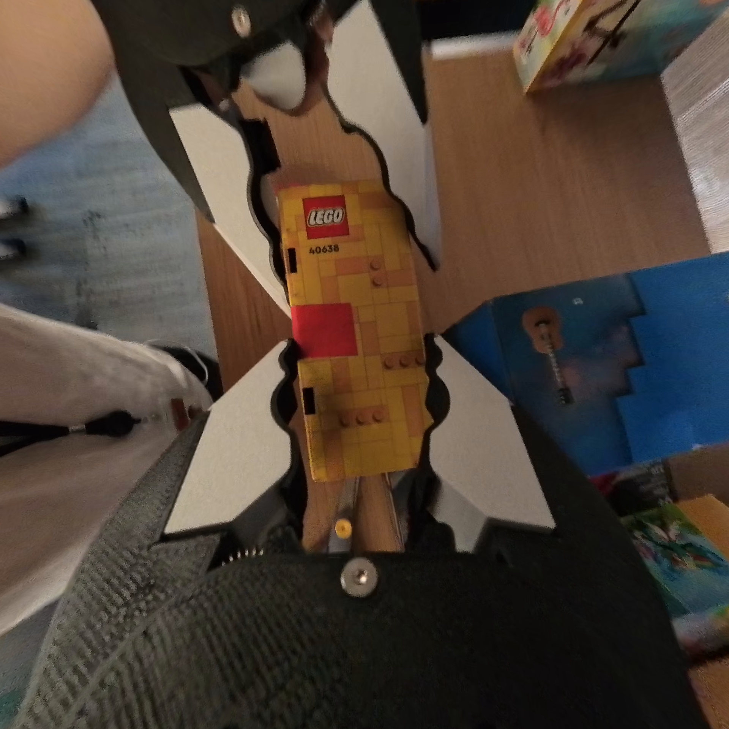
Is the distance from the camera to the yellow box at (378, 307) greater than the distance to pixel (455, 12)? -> Nope
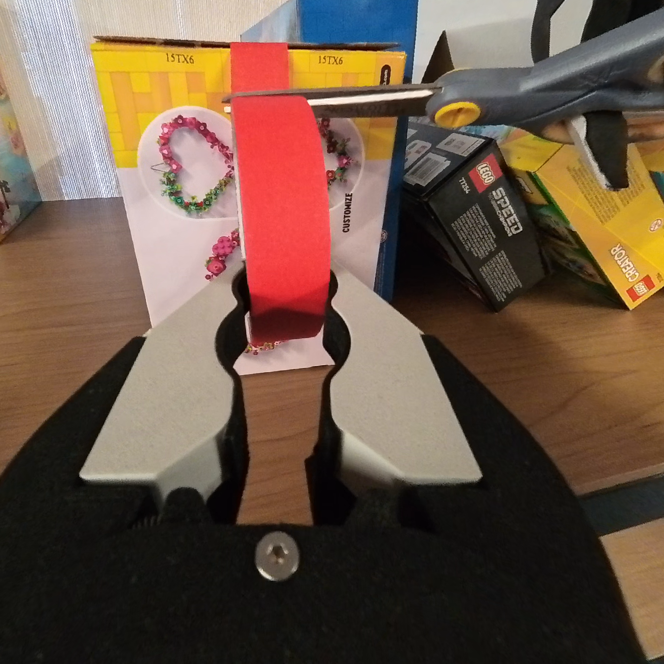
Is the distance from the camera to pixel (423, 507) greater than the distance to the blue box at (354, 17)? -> Nope
